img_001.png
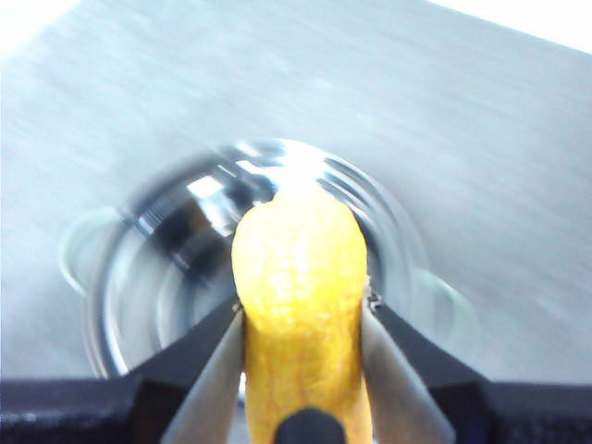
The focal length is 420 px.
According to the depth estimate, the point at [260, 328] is 0.109 m from the camera.
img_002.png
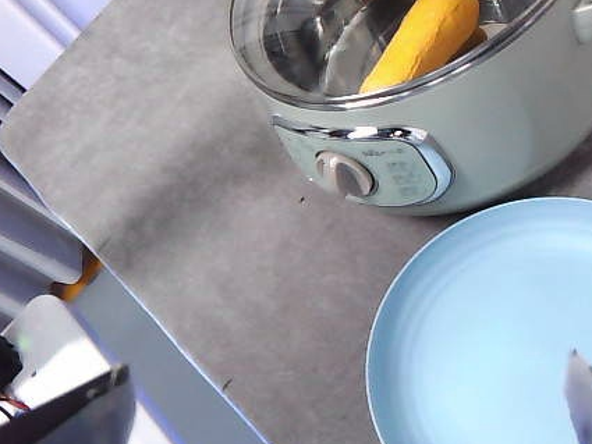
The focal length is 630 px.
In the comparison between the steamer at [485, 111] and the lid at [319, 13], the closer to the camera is the steamer.
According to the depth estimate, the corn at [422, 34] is 0.420 m from the camera.
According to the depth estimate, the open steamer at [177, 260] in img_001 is 0.368 m from the camera.
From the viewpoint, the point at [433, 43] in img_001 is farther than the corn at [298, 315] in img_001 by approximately 0.461 m.
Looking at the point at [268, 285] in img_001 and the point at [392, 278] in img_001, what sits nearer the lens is the point at [268, 285] in img_001.
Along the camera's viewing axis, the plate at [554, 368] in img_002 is 0.342 m out.
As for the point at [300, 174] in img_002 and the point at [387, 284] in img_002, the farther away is the point at [300, 174] in img_002.
